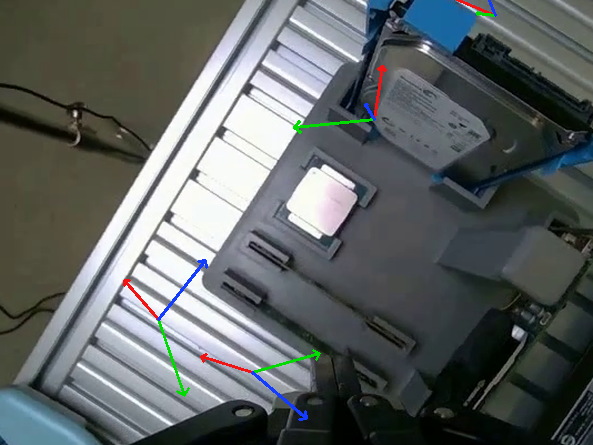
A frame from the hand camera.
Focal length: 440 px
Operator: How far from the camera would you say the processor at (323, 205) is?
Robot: I'd estimate 32.3 cm.
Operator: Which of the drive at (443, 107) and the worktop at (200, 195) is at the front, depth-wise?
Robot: the drive
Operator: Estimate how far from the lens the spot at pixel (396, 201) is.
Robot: About 33.4 cm from the camera.
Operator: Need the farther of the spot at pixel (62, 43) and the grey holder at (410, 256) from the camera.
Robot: I think the spot at pixel (62, 43).
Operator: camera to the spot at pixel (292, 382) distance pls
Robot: The spot at pixel (292, 382) sits about 34.4 cm away.
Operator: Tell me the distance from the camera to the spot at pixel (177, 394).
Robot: Maybe 35.2 cm.
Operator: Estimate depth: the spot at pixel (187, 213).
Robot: Depth: 35.1 cm.
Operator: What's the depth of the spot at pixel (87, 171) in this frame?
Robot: About 124.6 cm.
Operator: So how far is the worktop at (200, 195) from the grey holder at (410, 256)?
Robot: It's about 17.1 cm.
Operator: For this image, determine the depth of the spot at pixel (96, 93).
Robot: That's 123.6 cm.
